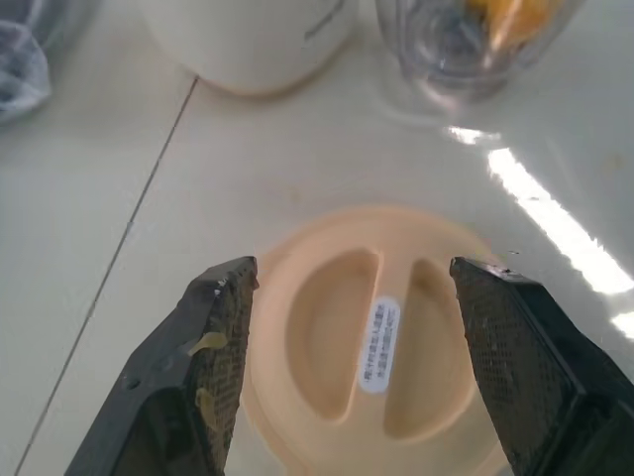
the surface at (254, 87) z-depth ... 233 mm
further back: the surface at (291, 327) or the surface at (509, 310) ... The surface at (291, 327)
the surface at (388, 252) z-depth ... 179 mm
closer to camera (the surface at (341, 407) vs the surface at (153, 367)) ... The surface at (153, 367)
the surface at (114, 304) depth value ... 218 mm
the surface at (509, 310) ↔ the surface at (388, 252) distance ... 106 mm
